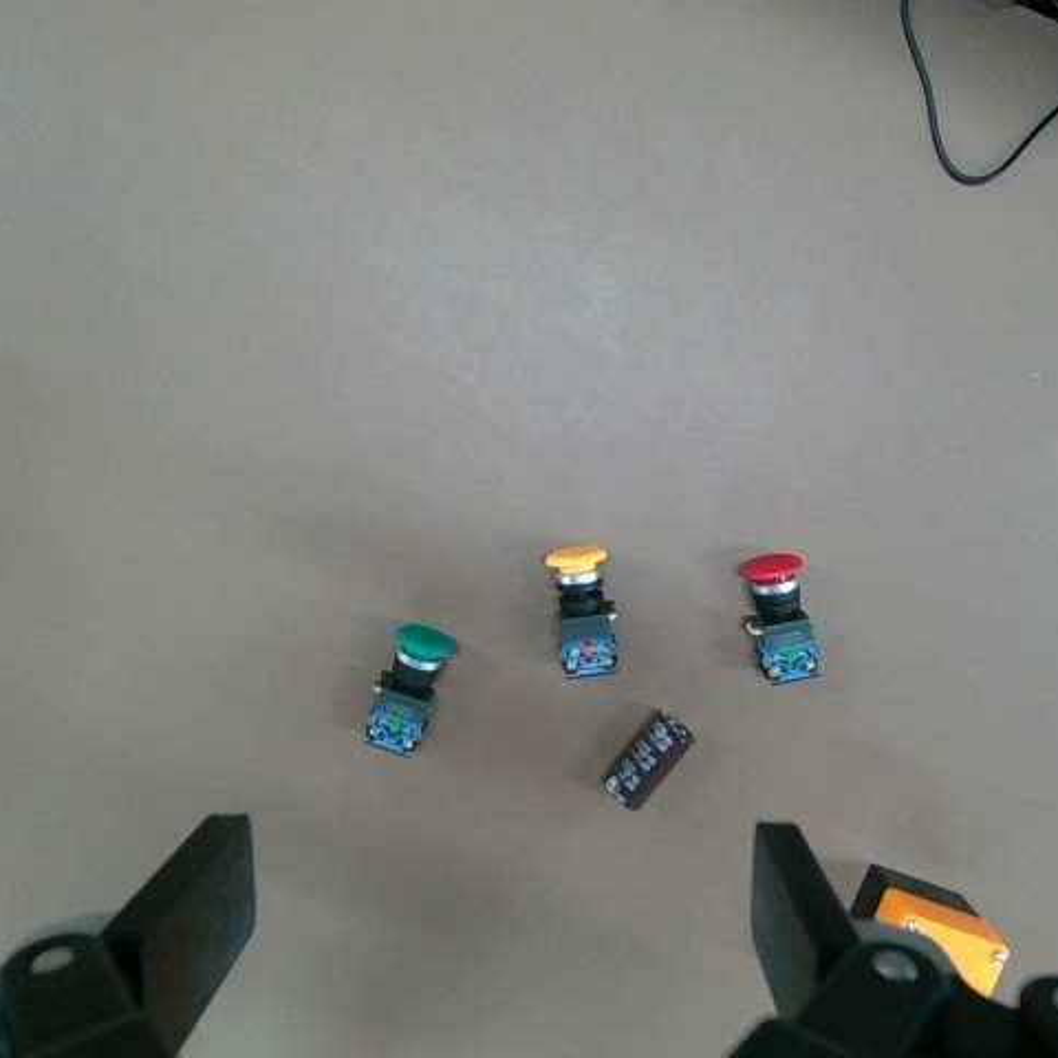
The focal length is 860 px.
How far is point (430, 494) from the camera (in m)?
0.550
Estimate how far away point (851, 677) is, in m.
0.564
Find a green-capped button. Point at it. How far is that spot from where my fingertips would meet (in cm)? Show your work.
Where the fingertips would meet: at (511, 843), depth ≈ 16.4 cm
Green-capped button: at (422, 640), depth ≈ 53.3 cm
Ahead = object depth - fingertip depth = 53.3 - 16.4 = 36.9 cm
Right of the fingertips ≈ -8.0 cm
Down from the fingertips ≈ 0.8 cm
Distance = sqrt(ahead^2 + right^2 + down^2) = sqrt(36.9^2 + (-8.0)^2 + 0.8^2) = 37.8 cm
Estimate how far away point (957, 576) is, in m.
0.556
